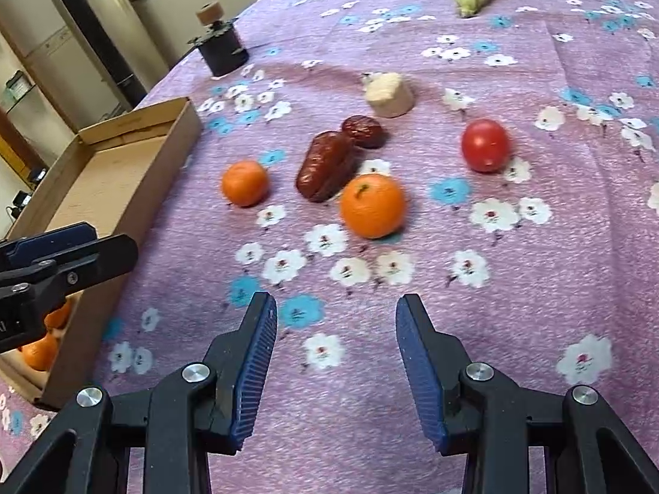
**Can you estimate how wide the tangerine at [374, 199] actually is?**
3.4 cm, roughly.

**Report the depth value at the tall silver air conditioner.**
Close to 142.0 cm.

**how far is the red tomato at [487, 148] from the tall silver air conditioner at [100, 10] in real life**
It's about 202.3 cm.

